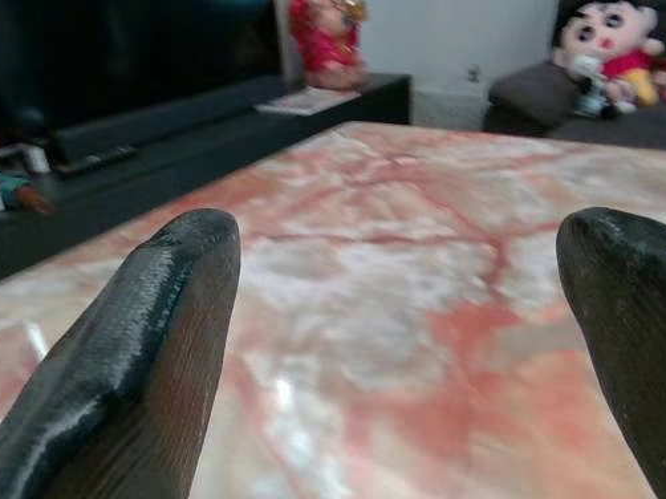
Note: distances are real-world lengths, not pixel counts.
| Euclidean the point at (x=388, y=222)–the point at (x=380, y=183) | 0.103 m |
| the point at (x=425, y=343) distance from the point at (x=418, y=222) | 0.180 m |
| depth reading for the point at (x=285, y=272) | 0.432 m |
